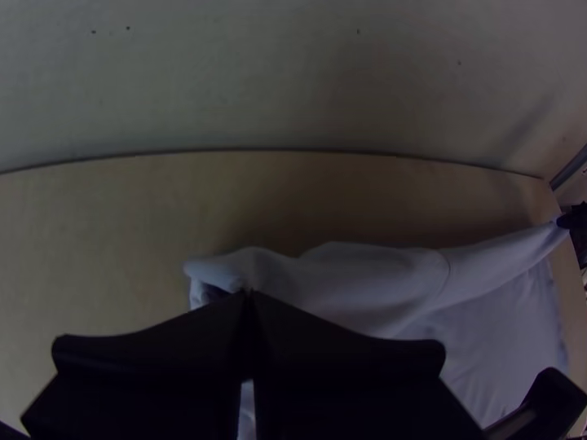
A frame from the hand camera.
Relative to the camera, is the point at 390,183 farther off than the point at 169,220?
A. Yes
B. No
A.
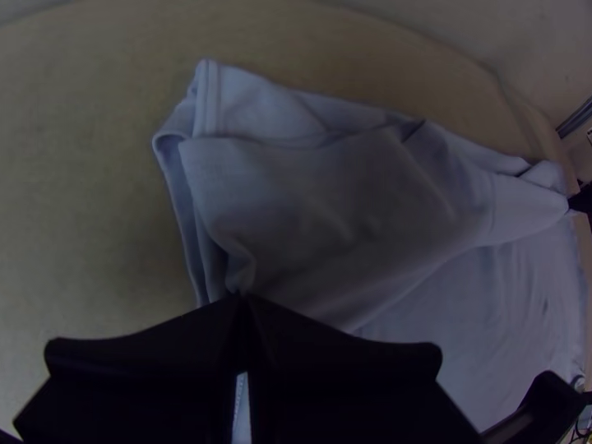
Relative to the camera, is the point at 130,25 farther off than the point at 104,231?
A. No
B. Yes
B.
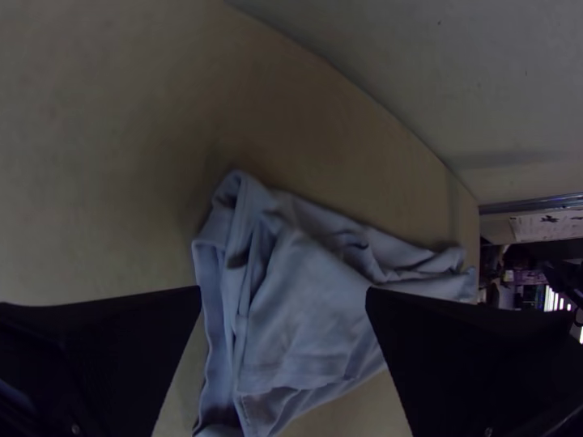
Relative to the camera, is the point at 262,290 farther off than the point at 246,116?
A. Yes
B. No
B.
